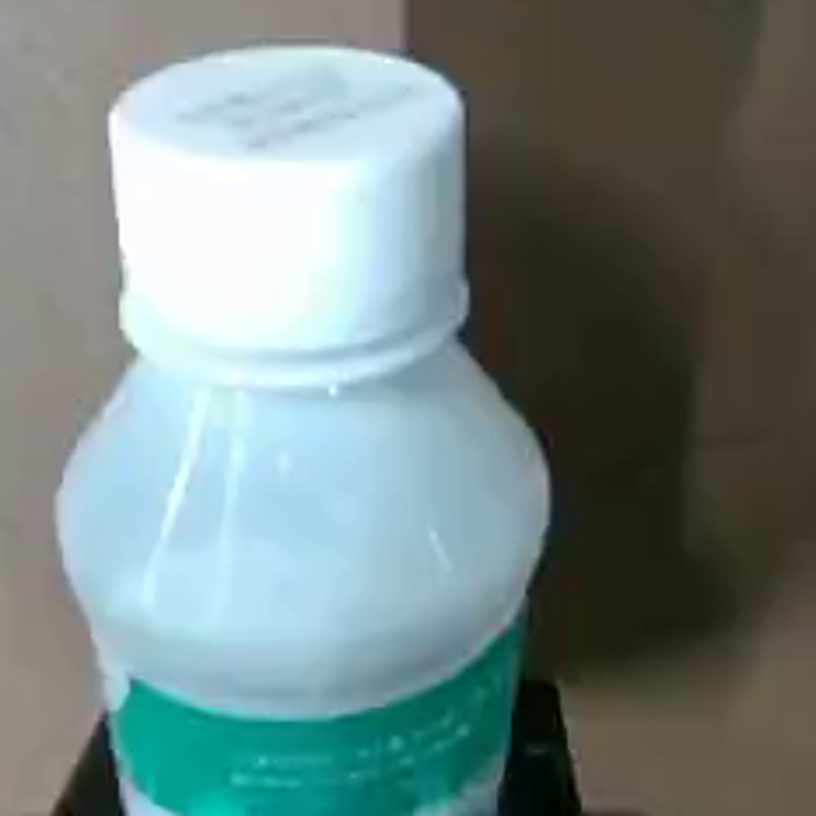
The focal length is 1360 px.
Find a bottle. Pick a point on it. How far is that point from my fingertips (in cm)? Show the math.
Where the fingertips would meet: pixel (343, 740), depth: about 15.6 cm
Bottle: pixel (299, 506), depth: about 10.4 cm
Ahead = object depth - fingertip depth = 10.4 - 15.6 = -5.2 cm
Right of the fingertips: about -0.1 cm
Down from the fingertips: about -3.6 cm
Straight-line distance = sqrt(ahead^2 + right^2 + down^2) = sqrt((-5.2)^2 + (-0.1)^2 + (-3.6)^2) = 6.3 cm
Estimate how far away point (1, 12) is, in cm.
14.4
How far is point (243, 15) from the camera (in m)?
0.143
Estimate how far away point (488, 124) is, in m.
0.146
